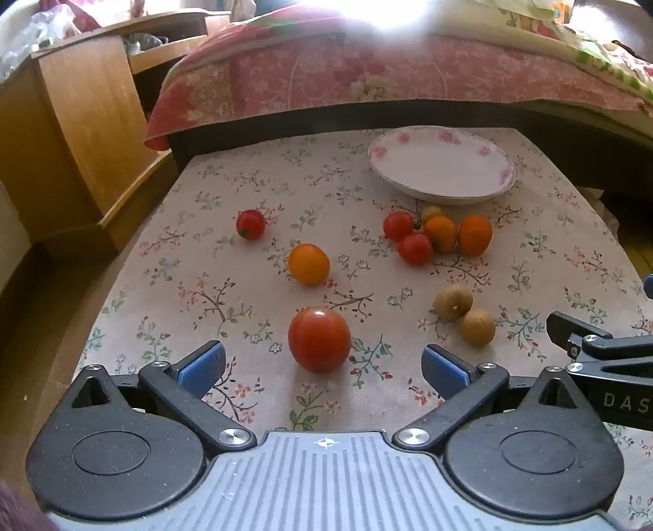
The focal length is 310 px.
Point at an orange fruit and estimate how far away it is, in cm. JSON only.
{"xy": [309, 264], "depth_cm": 24.2}
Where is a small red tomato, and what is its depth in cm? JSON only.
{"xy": [250, 224], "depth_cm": 28.6}
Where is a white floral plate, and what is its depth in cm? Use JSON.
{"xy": [441, 163], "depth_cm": 35.3}
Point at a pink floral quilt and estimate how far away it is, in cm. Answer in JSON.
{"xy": [367, 78], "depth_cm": 38.7}
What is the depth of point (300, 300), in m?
0.246
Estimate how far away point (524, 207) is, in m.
0.295
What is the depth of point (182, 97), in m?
0.394
